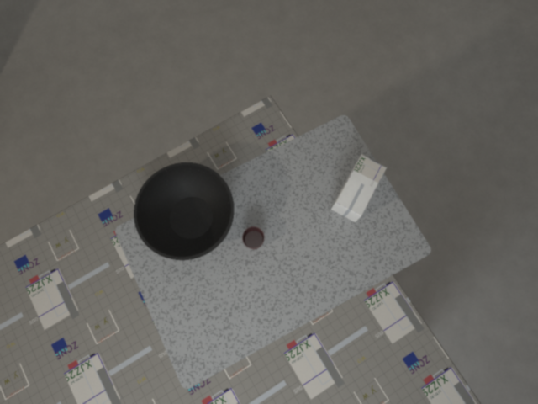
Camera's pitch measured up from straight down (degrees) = 14
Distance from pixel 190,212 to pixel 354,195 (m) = 0.301
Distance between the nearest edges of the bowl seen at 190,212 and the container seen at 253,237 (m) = 0.028
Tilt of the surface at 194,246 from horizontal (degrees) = 44
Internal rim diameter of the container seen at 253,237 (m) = 0.038
